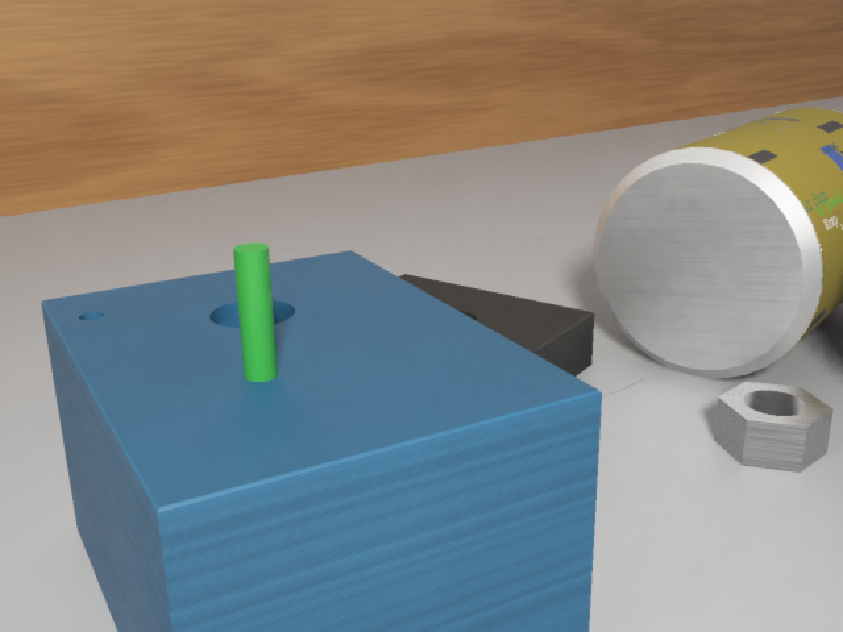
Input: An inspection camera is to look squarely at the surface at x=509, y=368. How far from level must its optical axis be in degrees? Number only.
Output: 90
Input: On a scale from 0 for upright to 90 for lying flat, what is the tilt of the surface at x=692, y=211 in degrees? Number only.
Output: 0
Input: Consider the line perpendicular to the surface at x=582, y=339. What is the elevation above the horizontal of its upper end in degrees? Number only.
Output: 0
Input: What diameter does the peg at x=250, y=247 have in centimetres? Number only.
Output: 0.6
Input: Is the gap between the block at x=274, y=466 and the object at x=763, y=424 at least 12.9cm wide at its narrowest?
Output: No.
